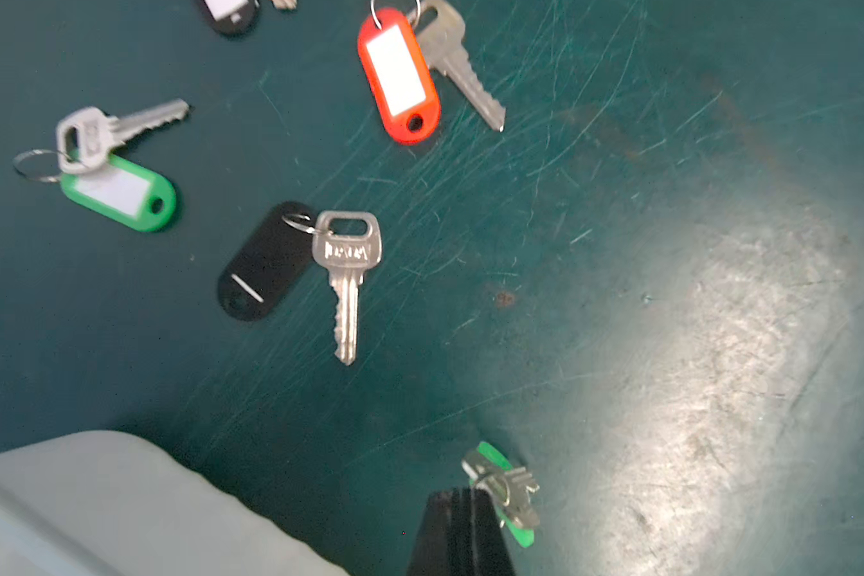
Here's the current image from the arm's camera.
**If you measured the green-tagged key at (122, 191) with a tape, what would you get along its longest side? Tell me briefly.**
The longest visible dimension of the green-tagged key at (122, 191) is 39 mm.

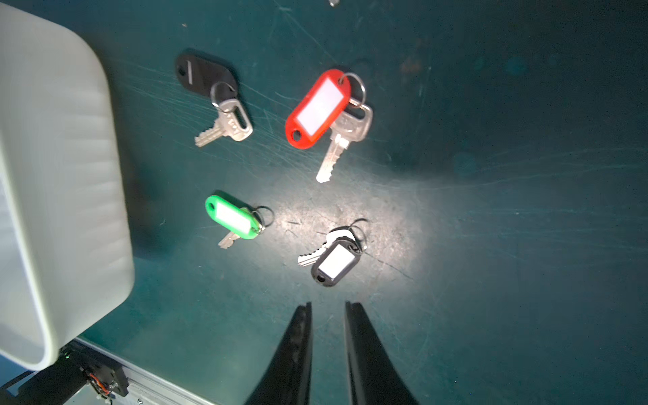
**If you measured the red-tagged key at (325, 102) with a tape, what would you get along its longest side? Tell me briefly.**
The longest visible dimension of the red-tagged key at (325, 102) is 46 mm.

